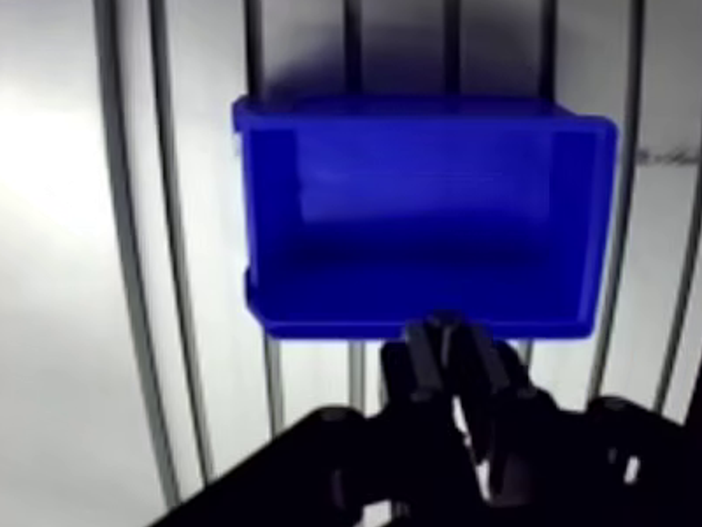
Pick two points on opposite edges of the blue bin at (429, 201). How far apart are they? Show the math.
Real span ≈ 16.6 cm
Opposite edges: (248, 217), (608, 217)
Span in pixels = 608 − 248 = 360 px
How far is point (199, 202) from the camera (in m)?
0.360
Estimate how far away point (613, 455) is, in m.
0.120
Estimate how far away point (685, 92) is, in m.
0.320
